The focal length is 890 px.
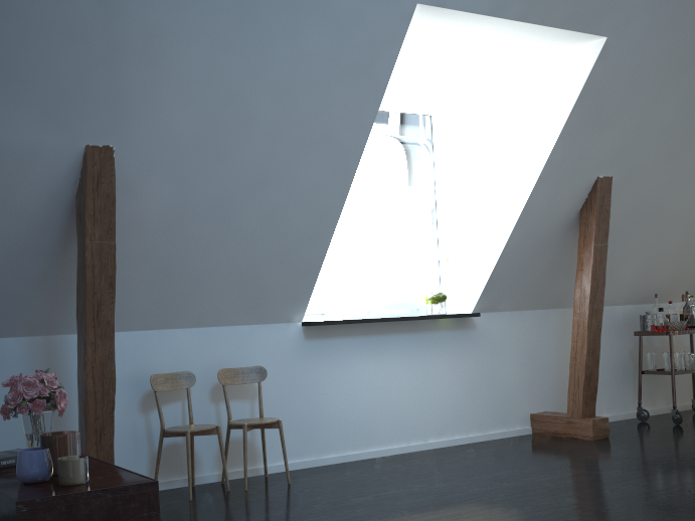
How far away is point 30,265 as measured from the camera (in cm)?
463

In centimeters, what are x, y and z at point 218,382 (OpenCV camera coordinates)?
(-80, 76, 547)

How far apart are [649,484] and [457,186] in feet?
9.19

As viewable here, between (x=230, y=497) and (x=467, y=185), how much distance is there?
2.98 m

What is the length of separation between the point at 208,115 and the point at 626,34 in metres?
2.69

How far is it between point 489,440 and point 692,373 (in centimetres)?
216

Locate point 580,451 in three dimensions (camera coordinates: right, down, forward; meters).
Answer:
(1.55, 1.27, 5.87)

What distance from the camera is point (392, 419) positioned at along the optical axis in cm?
614

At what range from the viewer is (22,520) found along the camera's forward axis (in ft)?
8.18

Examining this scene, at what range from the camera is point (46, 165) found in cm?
434

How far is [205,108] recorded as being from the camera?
4.54 meters

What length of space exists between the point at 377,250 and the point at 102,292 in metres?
18.3

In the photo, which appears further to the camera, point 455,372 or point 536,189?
point 455,372

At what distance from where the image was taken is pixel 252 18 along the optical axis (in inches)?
172

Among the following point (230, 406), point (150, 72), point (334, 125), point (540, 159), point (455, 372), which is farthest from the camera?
point (455, 372)

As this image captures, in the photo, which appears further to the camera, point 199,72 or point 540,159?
point 540,159

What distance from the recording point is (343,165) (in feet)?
17.0

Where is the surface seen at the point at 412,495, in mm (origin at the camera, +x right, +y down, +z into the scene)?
(348, 1251, 4691)

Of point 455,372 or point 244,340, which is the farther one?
point 455,372

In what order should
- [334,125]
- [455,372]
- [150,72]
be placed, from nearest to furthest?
[150,72]
[334,125]
[455,372]

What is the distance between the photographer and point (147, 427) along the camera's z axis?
17.1 ft

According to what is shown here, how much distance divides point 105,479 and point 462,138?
4.50m

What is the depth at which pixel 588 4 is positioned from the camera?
5.29 m
